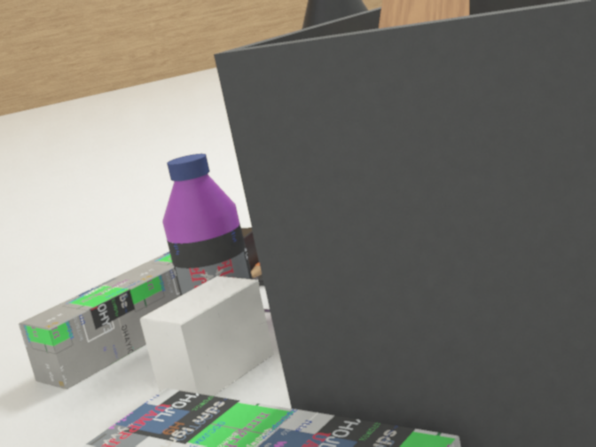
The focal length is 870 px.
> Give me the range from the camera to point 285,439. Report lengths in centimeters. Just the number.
45.8
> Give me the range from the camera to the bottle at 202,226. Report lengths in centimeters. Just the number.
62.7
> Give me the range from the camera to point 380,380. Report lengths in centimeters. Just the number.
45.8
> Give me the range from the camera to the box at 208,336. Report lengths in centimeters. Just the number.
56.6
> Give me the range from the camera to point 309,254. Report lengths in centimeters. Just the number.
45.7
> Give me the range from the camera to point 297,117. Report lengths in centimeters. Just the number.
43.2
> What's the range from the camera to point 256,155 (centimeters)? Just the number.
45.6
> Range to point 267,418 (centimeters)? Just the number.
48.5
